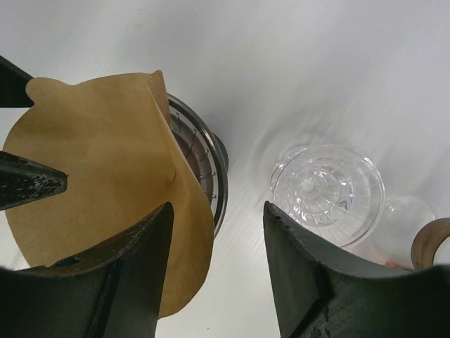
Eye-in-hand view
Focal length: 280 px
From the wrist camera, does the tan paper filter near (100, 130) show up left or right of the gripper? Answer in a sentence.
Relative to the gripper, the tan paper filter near (100, 130) is on the left.
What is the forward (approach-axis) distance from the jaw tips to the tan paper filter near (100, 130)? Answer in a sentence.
Moving straight along its axis, the tool tip reaches the level of the tan paper filter near (100, 130) after 0.014 m.
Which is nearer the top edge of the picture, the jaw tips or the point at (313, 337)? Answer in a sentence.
The jaw tips are closer to the top edge than the point at (313, 337).
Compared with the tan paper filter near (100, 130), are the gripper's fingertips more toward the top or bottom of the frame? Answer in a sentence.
The gripper's fingertips are nearer the bottom of the frame than the tan paper filter near (100, 130).
